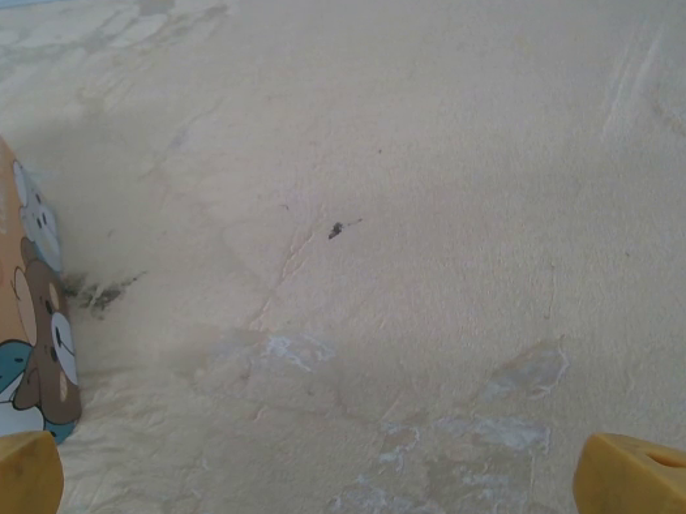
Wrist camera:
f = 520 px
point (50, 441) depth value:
8.9 centimetres
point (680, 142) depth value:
22.3 centimetres
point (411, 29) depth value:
29.7 centimetres
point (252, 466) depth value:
15.0 centimetres
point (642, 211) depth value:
20.1 centimetres
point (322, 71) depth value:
27.8 centimetres
